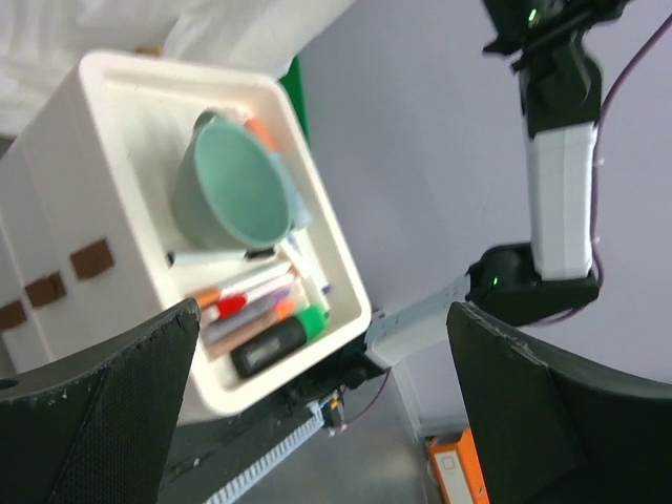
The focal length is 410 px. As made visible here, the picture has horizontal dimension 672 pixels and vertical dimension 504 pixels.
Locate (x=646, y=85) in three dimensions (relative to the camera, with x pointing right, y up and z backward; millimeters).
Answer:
(525, 287, -692)

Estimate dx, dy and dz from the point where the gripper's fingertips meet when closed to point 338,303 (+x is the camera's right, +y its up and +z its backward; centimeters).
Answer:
(0.5, -3.1, -26.1)

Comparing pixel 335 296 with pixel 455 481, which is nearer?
pixel 335 296

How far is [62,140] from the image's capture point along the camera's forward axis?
11.41 inches

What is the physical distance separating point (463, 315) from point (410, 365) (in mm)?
892

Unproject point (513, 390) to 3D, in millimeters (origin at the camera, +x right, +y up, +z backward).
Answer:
(41, -32, -96)

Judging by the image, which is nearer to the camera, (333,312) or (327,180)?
(333,312)

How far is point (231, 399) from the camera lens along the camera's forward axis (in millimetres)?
279

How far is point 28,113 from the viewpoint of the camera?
451mm

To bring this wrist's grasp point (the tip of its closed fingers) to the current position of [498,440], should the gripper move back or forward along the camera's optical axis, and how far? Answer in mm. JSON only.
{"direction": "back", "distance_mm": 44}

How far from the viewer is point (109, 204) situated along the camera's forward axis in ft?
0.89

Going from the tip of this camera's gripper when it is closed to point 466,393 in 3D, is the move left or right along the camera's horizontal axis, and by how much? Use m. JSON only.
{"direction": "right", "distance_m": 0.044}

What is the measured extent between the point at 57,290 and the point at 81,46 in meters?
0.31

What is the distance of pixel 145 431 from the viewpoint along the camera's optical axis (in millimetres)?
102

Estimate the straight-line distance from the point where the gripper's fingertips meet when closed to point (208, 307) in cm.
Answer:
16.9

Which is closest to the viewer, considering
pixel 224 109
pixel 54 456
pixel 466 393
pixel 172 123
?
pixel 54 456

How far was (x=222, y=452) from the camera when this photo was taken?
53.7 cm

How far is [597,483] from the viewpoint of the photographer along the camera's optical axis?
0.07 metres

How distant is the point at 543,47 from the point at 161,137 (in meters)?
0.31

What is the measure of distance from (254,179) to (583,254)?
341 millimetres

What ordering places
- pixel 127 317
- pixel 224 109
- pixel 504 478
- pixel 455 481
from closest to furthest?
pixel 504 478 → pixel 127 317 → pixel 224 109 → pixel 455 481

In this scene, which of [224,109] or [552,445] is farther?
[224,109]

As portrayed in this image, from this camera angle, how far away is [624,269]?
2.436 feet

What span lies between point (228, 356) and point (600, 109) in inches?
14.08

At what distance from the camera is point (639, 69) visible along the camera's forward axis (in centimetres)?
69.4

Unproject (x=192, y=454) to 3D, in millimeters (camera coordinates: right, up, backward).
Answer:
(-179, -247, -506)

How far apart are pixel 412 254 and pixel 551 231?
53.7 cm
